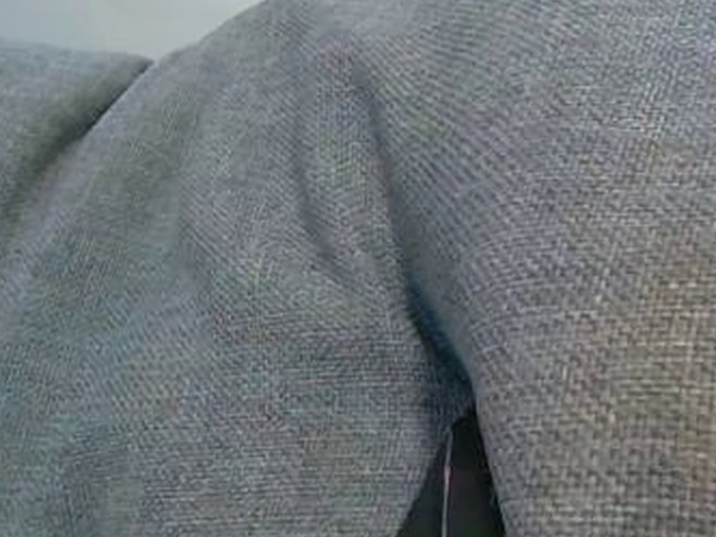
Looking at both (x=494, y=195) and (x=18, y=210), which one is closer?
(x=494, y=195)

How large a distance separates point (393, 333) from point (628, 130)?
3.8cm

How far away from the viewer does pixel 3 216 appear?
14.6 cm

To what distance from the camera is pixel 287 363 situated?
111mm

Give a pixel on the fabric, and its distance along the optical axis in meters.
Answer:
(661, 503), 0.064 meters

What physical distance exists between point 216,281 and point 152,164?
0.032m

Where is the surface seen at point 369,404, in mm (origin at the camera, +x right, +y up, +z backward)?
(2, -16, -106)

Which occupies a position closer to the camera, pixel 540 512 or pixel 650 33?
pixel 540 512

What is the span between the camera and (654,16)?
0.097 metres

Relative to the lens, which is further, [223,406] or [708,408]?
[223,406]

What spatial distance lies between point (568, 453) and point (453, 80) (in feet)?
0.177

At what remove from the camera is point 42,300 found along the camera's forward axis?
0.134 meters

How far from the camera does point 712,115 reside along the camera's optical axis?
8.5 centimetres

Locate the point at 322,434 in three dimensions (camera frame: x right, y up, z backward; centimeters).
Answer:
(-0.4, -2.0, -10.6)

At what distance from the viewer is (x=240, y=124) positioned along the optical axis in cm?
13.9

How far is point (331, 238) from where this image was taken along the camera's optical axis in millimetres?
118

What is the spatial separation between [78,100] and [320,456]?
0.086 m

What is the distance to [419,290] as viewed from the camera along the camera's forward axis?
105mm
